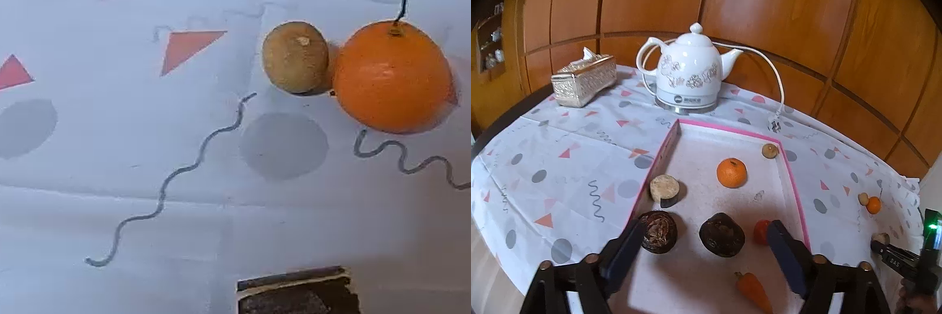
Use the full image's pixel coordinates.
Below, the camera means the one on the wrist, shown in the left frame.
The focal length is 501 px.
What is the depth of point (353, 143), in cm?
17.3
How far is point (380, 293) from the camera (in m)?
0.139
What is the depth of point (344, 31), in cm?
21.2
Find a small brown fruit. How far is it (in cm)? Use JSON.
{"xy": [294, 57], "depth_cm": 17.4}
